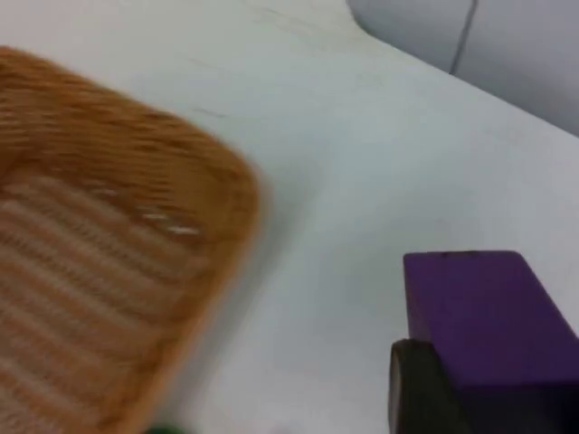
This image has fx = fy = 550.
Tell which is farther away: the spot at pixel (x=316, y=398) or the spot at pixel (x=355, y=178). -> The spot at pixel (x=355, y=178), I'd say.
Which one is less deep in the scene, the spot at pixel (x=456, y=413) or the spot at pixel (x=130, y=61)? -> The spot at pixel (x=456, y=413) is closer.
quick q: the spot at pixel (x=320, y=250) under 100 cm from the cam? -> yes
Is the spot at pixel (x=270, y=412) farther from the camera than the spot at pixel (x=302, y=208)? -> no
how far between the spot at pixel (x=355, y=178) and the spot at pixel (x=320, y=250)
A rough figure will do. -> That's roughly 8 cm.
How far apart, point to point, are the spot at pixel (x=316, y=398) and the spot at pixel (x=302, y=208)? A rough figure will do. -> Estimated: 16 cm.
